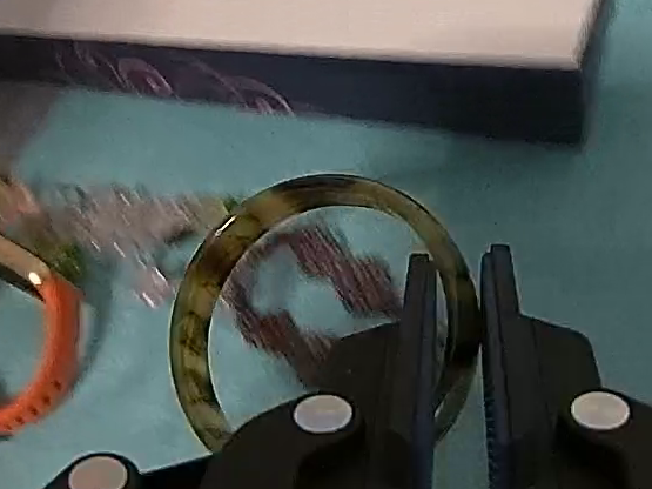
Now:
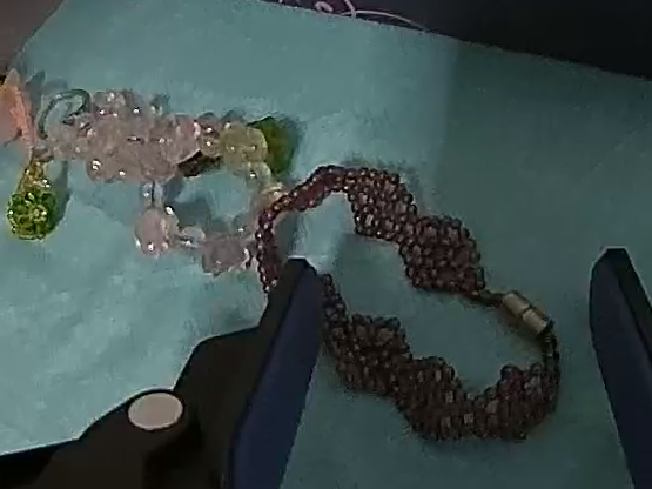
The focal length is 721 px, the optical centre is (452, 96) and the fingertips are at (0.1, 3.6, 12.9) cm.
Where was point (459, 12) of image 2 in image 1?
[371, 104]
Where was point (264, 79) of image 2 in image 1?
[223, 166]
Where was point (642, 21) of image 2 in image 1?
[503, 99]
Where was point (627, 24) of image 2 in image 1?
[491, 102]
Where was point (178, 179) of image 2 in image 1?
[162, 248]
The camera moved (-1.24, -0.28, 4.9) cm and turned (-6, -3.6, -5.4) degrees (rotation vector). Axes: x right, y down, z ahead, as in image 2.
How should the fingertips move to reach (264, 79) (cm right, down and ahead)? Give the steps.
In image 1: (223, 166)
Lens distortion: small
Corrected for the turn = (223, 166) rotated by (6, 3.6, 5.4) degrees = (271, 71)
Disparity in y = 71 − 79 = -8 px, too small to triangulate
Depth by eye ≈ 17.8 cm
Right of the camera = (x − centre x) × depth / focal length = (264 − 452) × 17.8 / 721 = -4.6 cm
Down from the camera = (y − centre y) × depth / focal length = (79 − 96) × 17.8 / 721 = -0.4 cm
Offset = (right, down, depth) − fingertips = (-4.6, -0.4, 17.8) − (0.1, 3.6, 12.9) = (-4.7, -4.0, 4.9) cm
Between the fingers? no
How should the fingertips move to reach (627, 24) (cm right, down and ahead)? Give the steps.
In image 1: (491, 102)
Lens distortion: small
Corrected for the turn = (491, 102) rotated by (6, 3.6, 5.4) degrees = (540, 32)
Disparity in x = 540 − 627 = -87 px
Pixels from centre = 540 − 452 = 88 px
Depth = (focal length × move right − pixels from centre × move ahead) / disparity = (721 × (-1.24) − 88 × 4.9) / (-87) = (-894.04 − 431.2) / (-87) = -1325.24 / (-87) = 15.2 cm
Right of the camera = (x − centre x) × depth / focal length = (627 − 452) × 15.2 / 721 = 3.7 cm
Down from the camera = (y − centre y) × depth / focal length = (24 − 96) × 15.2 / 721 = -1.5 cm
Offset = (right, down, depth) − fingertips = (3.7, -1.5, 15.2) − (0.1, 3.6, 12.9) = (3.6, -5.1, 2.3) cm
Between the fingers? no
